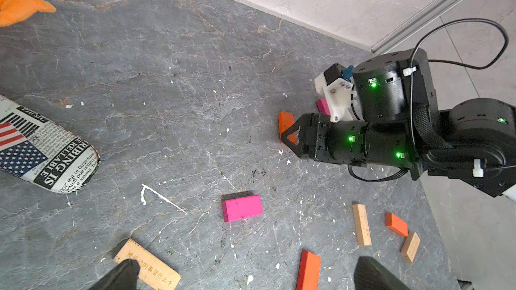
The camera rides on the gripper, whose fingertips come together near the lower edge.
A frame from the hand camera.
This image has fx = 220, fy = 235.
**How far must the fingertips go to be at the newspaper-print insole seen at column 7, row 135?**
The gap is 26.8cm.

